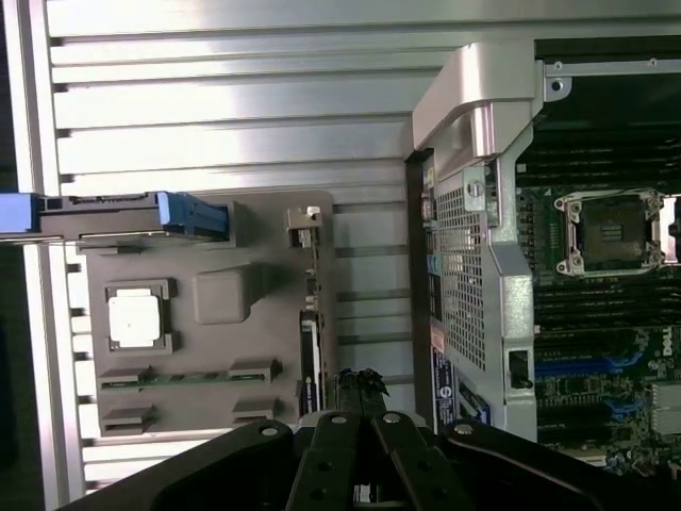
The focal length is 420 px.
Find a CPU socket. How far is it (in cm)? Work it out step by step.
Pixel: (615, 236)
Edges: (566, 235), (667, 230)
Size in pixels = √((667 − 566)² + (235 − 230)²) = 101 px
Real size ≈ 8.7 cm
Depth = focal length × real size ÷ size in pixels = 420 × 8.7 ÷ 101 = 36.2 cm
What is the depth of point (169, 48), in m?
0.369
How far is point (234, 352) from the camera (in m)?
0.373
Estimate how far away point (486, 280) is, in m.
0.232
